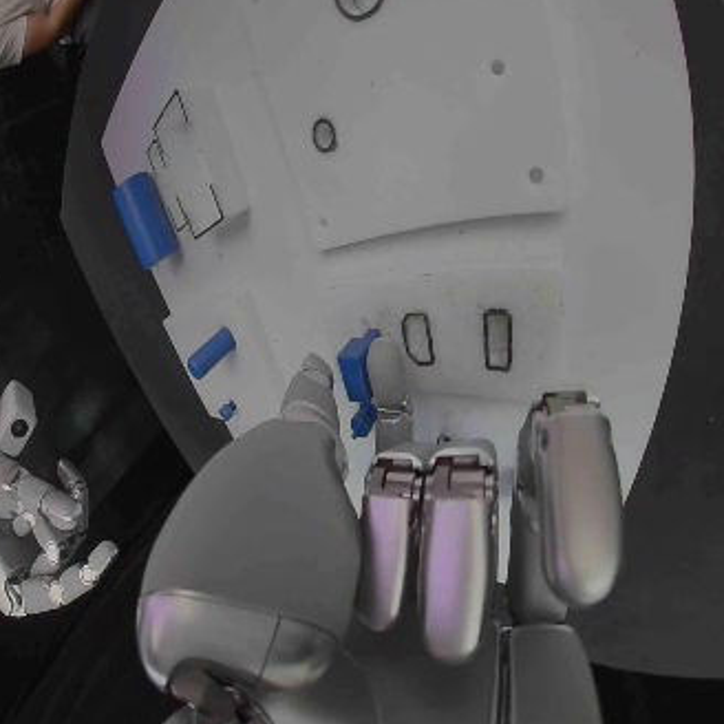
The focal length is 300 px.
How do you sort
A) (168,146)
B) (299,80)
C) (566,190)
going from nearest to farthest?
(566,190)
(299,80)
(168,146)

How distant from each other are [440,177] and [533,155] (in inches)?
1.31

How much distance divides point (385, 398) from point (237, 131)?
138mm

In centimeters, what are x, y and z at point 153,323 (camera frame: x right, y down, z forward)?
(-26.2, -4.7, 31.9)

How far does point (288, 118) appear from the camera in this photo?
0.115 m

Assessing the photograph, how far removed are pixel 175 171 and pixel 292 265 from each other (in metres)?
0.092

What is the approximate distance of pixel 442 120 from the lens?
0.296 feet

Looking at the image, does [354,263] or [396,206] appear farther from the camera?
[354,263]

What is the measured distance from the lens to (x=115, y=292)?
0.351 m

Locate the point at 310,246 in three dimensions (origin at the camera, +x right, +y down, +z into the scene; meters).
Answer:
(-0.027, -0.050, 0.152)

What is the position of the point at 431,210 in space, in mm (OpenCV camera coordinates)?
(27, -46, 108)

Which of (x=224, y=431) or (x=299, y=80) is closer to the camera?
(x=299, y=80)

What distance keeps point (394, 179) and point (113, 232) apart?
360 mm

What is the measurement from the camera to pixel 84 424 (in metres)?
0.792

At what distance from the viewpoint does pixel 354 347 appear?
136 millimetres

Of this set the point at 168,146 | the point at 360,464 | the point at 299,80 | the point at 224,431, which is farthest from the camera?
the point at 224,431

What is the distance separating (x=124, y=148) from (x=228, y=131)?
0.467 ft

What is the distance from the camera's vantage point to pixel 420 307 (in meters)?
0.129

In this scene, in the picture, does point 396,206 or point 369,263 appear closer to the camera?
point 396,206

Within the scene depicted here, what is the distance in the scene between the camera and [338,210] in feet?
0.415

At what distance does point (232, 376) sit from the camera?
0.231 m

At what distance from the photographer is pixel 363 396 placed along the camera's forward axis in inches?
5.29
